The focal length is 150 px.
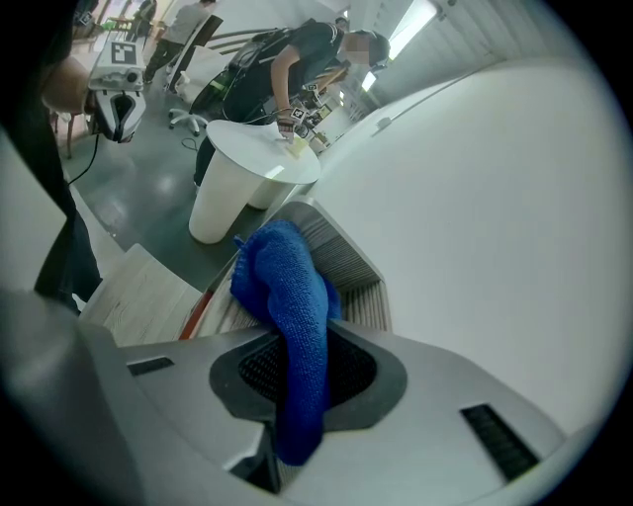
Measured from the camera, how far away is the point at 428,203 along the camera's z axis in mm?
189

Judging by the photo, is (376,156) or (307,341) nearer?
(307,341)

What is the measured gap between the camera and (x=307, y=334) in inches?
3.14

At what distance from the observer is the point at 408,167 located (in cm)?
28.3

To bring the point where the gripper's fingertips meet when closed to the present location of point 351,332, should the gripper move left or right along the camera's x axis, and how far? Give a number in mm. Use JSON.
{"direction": "right", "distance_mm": 29}

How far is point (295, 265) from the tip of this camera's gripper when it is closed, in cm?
4.3

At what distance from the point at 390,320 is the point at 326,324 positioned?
73mm

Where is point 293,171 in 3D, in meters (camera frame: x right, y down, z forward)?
(-0.112, -0.426, 0.775)

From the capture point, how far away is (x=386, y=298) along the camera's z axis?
5.45 inches

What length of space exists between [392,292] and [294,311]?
12.5 centimetres

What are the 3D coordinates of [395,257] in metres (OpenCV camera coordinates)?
(0.108, 0.013, 0.183)

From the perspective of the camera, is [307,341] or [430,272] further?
[430,272]

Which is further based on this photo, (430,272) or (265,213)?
(265,213)

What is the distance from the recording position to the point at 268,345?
0.228ft

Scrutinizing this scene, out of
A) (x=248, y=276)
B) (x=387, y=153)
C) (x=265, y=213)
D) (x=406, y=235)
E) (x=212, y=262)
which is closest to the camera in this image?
(x=248, y=276)

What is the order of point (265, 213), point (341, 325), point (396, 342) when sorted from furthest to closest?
point (265, 213) → point (341, 325) → point (396, 342)

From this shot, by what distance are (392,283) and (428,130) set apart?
0.492 m

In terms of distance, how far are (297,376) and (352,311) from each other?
0.304 ft

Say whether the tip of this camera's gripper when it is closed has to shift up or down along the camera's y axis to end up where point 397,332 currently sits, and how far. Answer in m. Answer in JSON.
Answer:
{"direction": "down", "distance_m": 0.030}

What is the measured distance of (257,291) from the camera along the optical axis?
0.370 ft

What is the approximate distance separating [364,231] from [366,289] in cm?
14.0

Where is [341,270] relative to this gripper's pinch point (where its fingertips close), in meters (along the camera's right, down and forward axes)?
(0.036, -0.030, 0.046)

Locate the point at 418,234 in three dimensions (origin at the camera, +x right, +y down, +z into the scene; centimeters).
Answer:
(14.0, -1.7, 17.4)

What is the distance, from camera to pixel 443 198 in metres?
0.171

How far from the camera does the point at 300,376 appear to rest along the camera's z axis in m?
0.074

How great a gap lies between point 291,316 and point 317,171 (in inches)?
45.79

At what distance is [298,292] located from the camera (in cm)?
8.9
